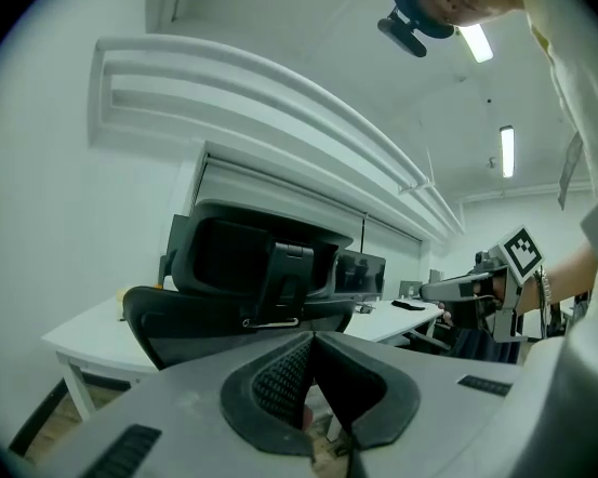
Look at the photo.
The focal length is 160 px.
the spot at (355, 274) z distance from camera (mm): 1233
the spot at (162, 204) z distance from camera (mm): 831
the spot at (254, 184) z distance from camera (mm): 1364
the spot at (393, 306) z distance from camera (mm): 1424
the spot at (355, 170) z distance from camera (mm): 1531
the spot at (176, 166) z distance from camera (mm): 883
